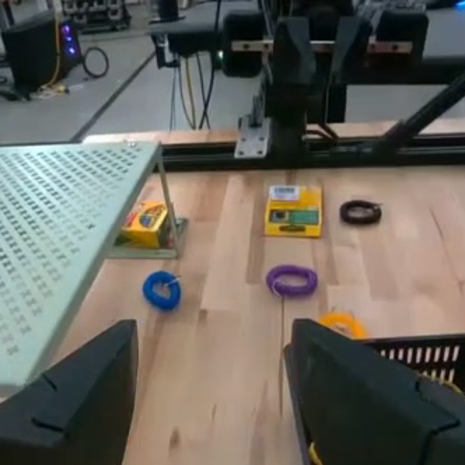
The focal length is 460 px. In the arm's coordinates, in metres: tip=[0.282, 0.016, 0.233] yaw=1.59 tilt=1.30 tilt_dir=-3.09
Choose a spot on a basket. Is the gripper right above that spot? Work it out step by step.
Basket: at (460, 359)
Going straight down, the gripper lands: below the image
Gap right in the image: about 0.185 m
Gap up in the image: about 0.164 m
Image right, in the arm's axes = (cos(yaw), sin(yaw)) = (cos(1.59), sin(1.59)) = (-0.019, 1.000)
Image up, in the arm's axes = (-sin(yaw), cos(yaw)) = (-1.000, -0.019)
Move = gap right * image right + gap up * image up = 0.185 * (-0.019, 1.000) + 0.164 * (-1.000, -0.019) = (-0.168, 0.182) m
Target = tip + move = (0.282, 0.016) + (-0.168, 0.182) = (0.114, 0.198) m
Length of the move = sqrt((-0.168)^2 + 0.182^2) = 0.248 m
Lined up (within 0.02 m)? 0.248 >= 0.02, so no
